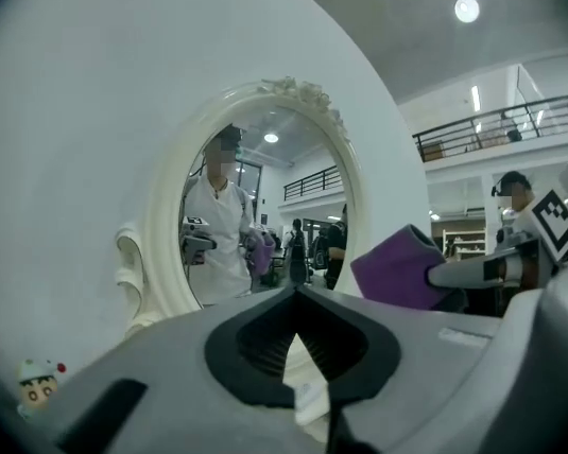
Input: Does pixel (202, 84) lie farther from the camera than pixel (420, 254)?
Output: yes
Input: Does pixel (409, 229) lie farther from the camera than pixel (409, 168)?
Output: no
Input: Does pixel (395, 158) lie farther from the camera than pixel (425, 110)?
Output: no
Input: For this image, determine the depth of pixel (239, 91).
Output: 9.7 in
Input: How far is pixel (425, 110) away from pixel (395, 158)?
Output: 161.7 in
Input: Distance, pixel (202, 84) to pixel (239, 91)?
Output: 2.9 in
